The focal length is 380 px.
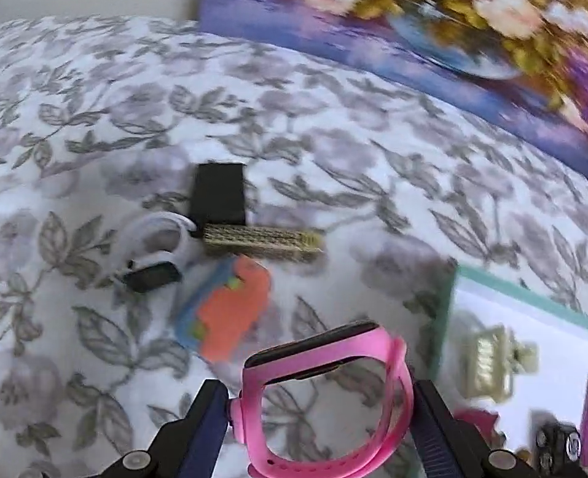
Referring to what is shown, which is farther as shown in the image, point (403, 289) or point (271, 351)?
point (403, 289)

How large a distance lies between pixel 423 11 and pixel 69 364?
452mm

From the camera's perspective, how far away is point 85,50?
38.6 cm

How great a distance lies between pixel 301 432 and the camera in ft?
0.663

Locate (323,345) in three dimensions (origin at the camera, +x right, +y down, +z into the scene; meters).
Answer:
(0.008, 0.030, 0.103)

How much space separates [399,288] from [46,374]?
0.827 feet

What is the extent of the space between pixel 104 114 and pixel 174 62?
0.105 meters

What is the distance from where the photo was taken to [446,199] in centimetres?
31.8

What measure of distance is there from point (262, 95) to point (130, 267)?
0.226 m

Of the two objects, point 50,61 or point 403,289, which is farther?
point 50,61

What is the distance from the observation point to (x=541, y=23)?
296mm

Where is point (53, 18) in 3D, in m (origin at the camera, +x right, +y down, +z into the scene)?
(-0.389, -0.374, 0.443)

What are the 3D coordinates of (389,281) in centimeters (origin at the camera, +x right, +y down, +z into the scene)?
(6.9, 3.0, 26.5)

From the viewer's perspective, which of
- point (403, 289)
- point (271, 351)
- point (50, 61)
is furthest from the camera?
point (50, 61)

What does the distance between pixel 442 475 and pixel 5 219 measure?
1.102 feet

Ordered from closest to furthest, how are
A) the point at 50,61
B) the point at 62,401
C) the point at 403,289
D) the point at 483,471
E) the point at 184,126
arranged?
the point at 483,471 < the point at 62,401 < the point at 403,289 < the point at 184,126 < the point at 50,61

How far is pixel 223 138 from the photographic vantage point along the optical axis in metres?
0.301

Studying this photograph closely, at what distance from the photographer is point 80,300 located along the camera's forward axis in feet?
0.739

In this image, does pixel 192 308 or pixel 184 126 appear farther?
pixel 184 126

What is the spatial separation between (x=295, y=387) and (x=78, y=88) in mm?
373

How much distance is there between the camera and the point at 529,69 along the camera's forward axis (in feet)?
1.111

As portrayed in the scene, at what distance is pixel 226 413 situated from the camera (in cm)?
10.4

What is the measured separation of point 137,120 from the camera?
1.055 feet
